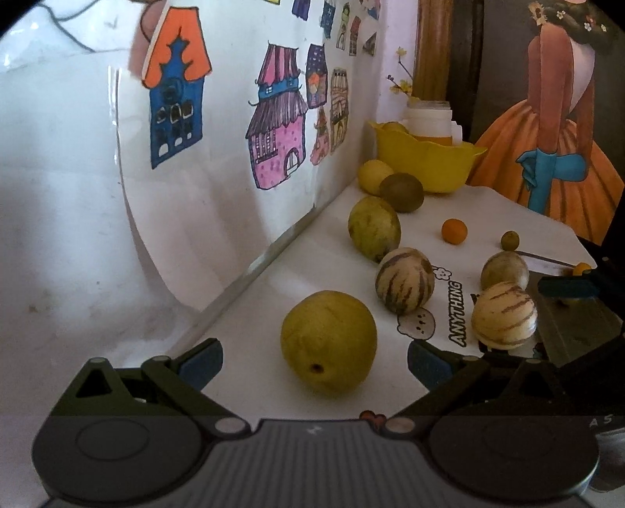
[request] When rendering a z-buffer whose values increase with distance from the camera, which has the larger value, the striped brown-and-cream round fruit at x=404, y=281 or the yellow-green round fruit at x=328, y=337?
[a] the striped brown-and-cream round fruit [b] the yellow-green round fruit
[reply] a
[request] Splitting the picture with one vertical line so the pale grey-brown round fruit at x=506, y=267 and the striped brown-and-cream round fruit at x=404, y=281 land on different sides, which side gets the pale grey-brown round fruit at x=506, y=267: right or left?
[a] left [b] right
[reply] b
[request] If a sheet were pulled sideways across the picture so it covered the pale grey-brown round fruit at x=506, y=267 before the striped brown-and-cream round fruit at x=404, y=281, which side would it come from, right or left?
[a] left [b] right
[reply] b
